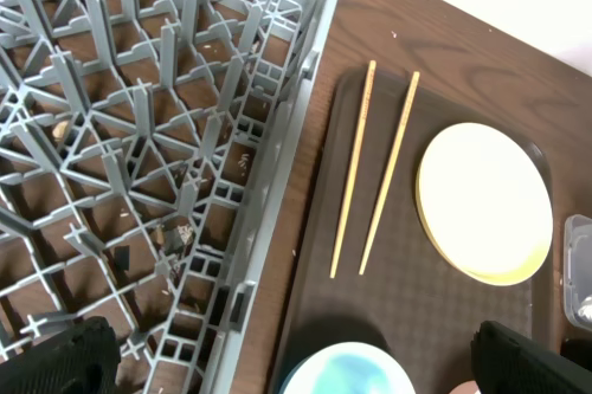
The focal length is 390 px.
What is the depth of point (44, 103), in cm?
31.2
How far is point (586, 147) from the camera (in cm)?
53.9
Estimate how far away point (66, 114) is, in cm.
31.1
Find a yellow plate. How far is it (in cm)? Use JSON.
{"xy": [484, 207], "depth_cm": 44.0}
